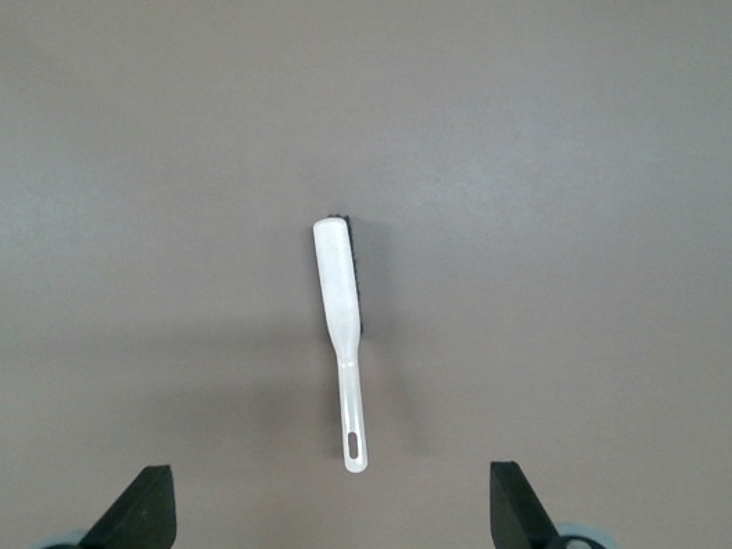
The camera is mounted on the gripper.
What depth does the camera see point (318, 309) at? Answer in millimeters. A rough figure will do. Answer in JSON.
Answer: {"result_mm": 645}
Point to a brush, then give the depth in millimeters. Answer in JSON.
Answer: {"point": [341, 305], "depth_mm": 601}
